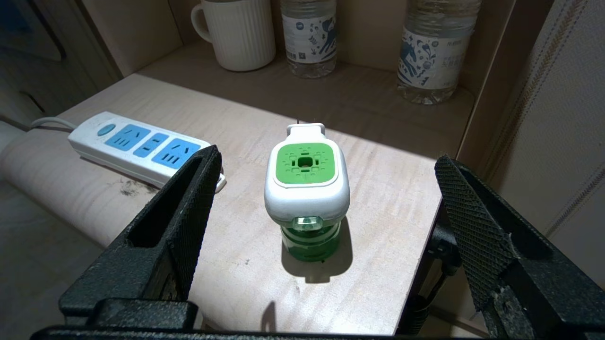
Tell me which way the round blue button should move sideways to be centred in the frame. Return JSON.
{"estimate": "right"}
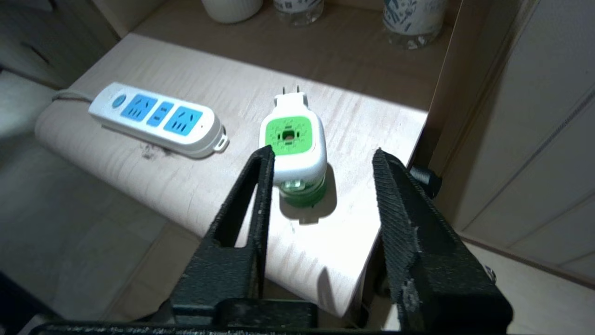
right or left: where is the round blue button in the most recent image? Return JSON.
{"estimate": "left"}
